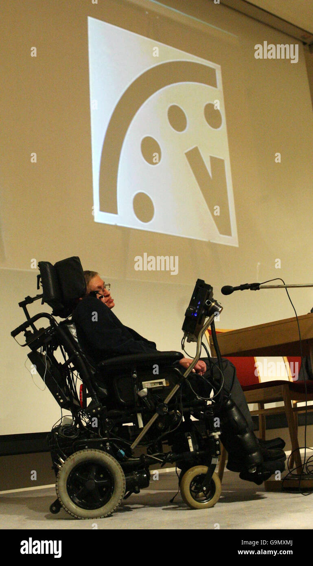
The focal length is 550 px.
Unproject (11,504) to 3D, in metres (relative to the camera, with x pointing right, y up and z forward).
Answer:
(-0.68, -1.05, 2.58)

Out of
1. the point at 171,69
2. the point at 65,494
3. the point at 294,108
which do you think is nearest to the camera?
the point at 65,494

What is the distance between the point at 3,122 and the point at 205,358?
2066 millimetres

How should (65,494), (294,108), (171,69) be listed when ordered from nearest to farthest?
1. (65,494)
2. (171,69)
3. (294,108)

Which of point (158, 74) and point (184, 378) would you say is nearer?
point (184, 378)

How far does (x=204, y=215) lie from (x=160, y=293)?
0.79m

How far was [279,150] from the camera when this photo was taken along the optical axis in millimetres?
5203

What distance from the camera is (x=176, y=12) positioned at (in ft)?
15.1

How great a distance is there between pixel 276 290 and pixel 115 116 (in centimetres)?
205

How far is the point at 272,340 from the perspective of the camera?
2.26 meters

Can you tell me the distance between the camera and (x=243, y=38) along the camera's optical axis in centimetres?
517

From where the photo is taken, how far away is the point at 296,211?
17.2 ft

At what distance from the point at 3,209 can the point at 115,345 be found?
159cm

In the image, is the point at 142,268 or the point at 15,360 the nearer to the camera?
the point at 15,360

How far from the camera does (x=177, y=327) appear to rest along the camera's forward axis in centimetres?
404

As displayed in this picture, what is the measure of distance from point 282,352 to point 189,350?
148 cm

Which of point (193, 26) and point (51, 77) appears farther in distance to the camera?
point (193, 26)

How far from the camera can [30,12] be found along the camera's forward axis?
360 cm

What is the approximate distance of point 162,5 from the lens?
14.7 feet

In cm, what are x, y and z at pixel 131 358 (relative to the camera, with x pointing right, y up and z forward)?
(-9, -26, 191)

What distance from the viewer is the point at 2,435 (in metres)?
2.94

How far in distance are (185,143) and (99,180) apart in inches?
37.3

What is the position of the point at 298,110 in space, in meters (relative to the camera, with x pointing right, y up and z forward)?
(1.44, 1.75, 5.55)
